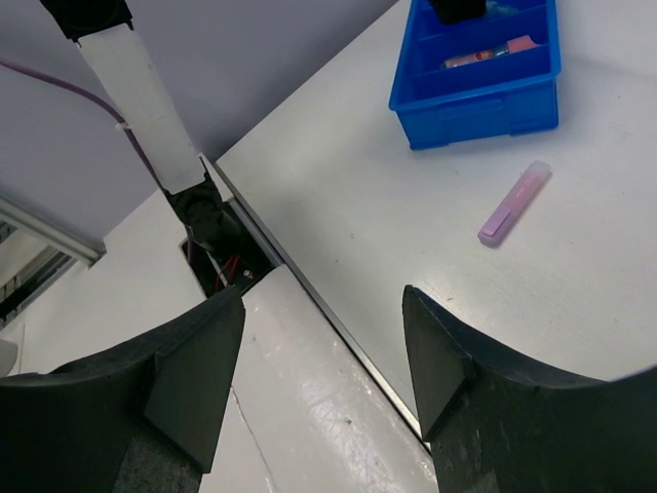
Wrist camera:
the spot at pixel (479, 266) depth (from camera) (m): 0.441
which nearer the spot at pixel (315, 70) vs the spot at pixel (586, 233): spot at pixel (586, 233)
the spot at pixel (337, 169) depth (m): 0.629
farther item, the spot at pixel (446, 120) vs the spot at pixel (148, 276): spot at pixel (148, 276)
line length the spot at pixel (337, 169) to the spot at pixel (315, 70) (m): 0.349
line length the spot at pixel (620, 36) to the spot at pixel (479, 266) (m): 0.374
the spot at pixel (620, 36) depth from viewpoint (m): 0.522
